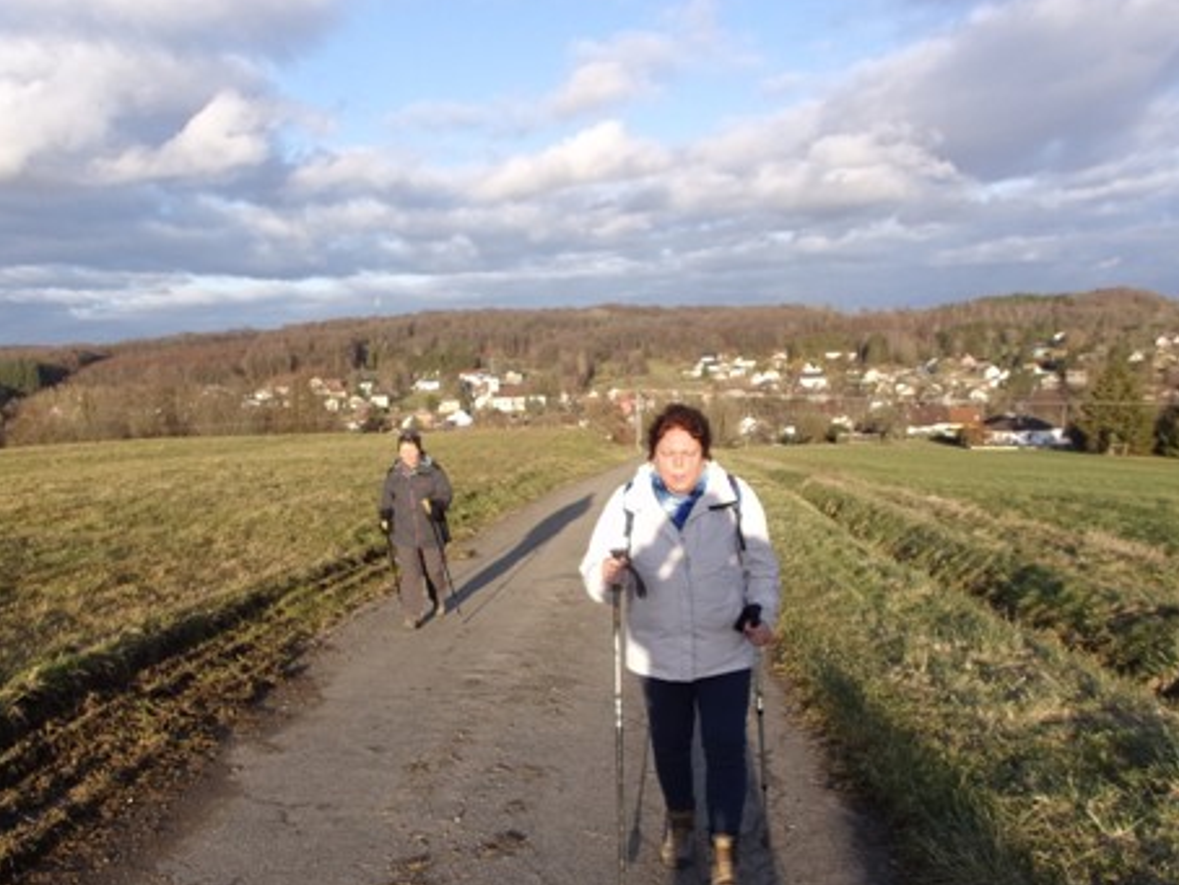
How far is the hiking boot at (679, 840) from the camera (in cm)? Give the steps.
Endpoints: (679, 813), (676, 869)
Physical span: about 19.6 cm
Span in pixels = sqrt((679 - 676)^2 + (869 - 813)^2) = 56 px
Focal length: about 1200 px
Distance = focal length * physical span / span in pixels = 1200 * 19.6 / 56 = 420.0 cm
